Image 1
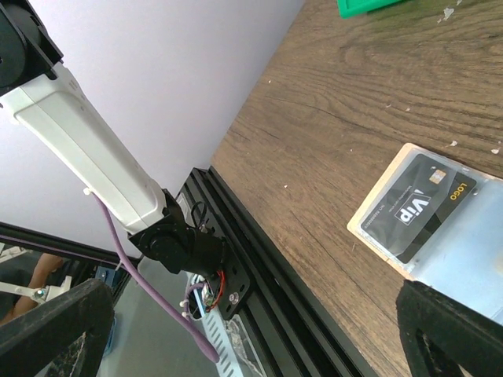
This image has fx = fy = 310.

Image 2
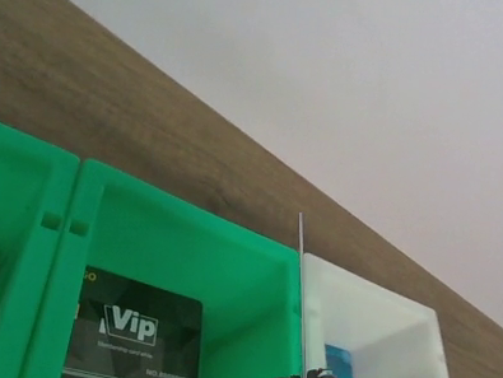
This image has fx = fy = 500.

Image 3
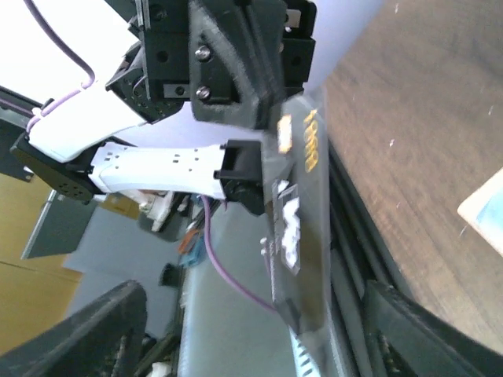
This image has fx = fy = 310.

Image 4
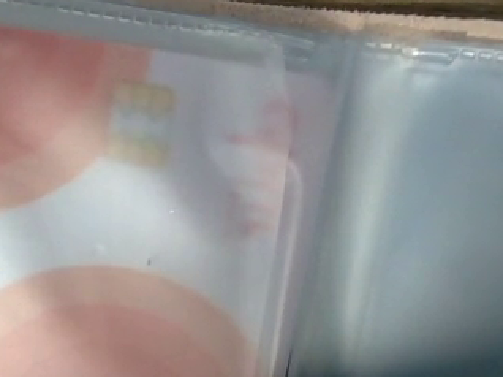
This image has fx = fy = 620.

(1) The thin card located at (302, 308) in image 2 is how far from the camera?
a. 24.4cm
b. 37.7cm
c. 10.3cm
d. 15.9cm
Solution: a. 24.4cm
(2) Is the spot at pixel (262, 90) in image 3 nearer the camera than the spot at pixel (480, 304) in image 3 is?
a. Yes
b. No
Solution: a. Yes
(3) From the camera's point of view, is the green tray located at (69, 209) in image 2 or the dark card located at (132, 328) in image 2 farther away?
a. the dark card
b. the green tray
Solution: a. the dark card
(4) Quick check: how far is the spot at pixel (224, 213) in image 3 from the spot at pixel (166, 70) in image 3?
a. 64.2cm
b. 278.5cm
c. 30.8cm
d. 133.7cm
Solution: a. 64.2cm
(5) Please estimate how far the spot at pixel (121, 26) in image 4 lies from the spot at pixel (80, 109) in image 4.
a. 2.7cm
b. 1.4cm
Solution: b. 1.4cm
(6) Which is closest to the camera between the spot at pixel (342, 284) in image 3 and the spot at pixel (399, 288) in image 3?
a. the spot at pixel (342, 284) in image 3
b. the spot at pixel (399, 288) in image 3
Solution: b. the spot at pixel (399, 288) in image 3
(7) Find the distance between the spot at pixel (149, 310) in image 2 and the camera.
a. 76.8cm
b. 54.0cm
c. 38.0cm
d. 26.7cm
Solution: d. 26.7cm
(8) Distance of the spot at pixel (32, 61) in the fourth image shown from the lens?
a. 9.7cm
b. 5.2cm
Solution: a. 9.7cm
